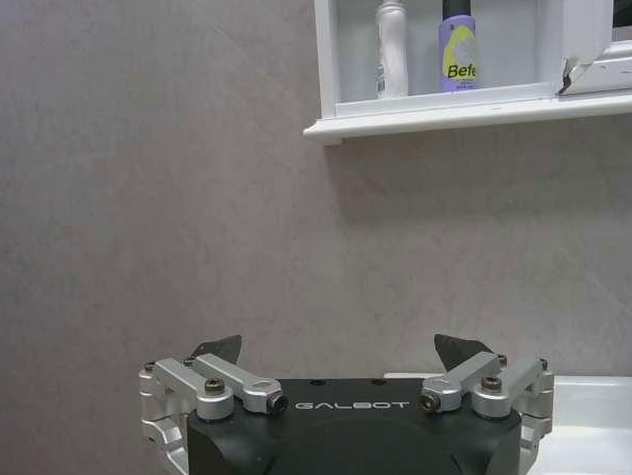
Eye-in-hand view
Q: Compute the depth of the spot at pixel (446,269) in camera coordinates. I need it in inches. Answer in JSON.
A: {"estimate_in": 25}
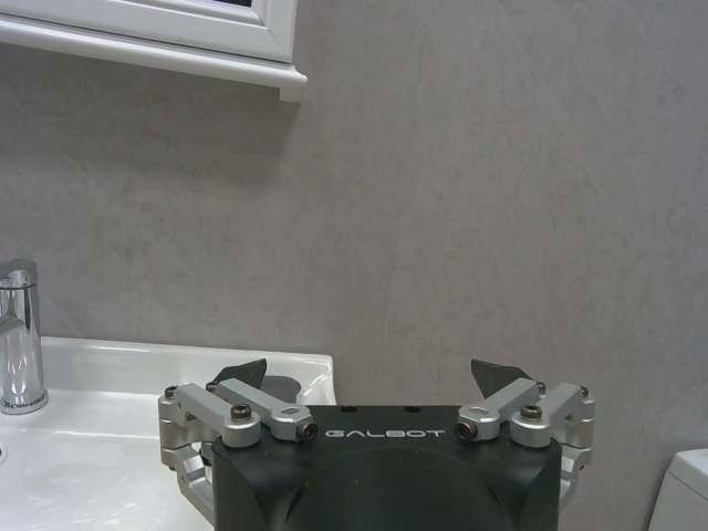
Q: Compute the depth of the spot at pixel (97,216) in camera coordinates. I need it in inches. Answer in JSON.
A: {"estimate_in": 23}
